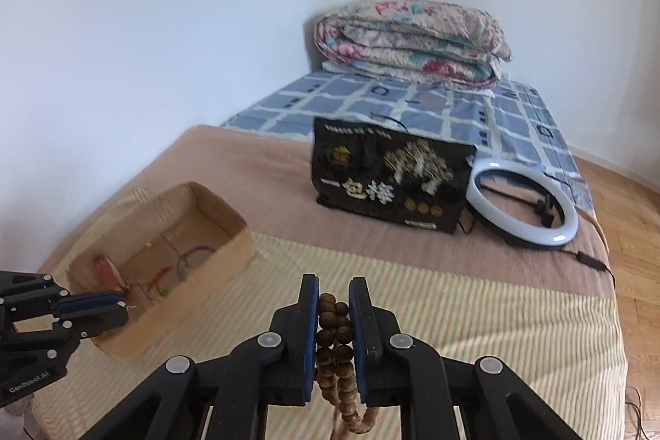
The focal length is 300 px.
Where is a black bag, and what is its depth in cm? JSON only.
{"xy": [370, 170], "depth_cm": 42.2}
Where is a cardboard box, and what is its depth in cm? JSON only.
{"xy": [183, 239], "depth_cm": 41.9}
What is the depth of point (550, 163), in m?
0.61
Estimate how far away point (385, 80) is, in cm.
103.8
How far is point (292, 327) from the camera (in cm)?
8.5
